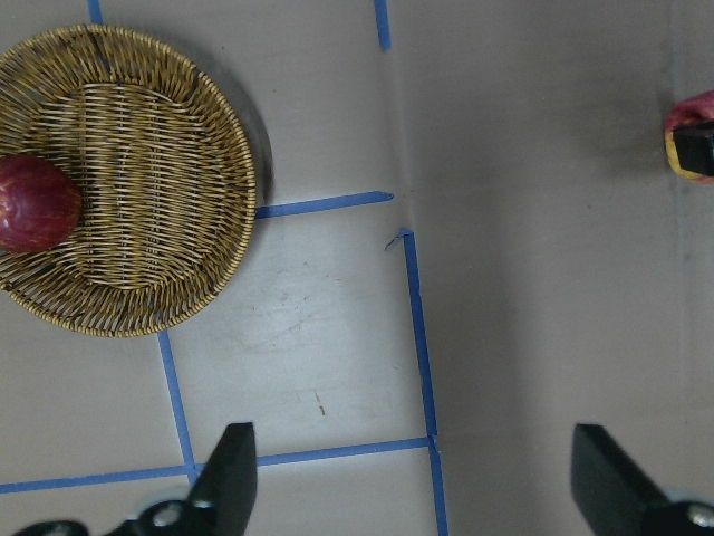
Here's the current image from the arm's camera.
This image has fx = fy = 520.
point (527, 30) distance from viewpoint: 16.9 inches
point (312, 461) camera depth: 19.9 inches
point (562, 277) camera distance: 18.4 inches
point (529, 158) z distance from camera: 17.7 inches
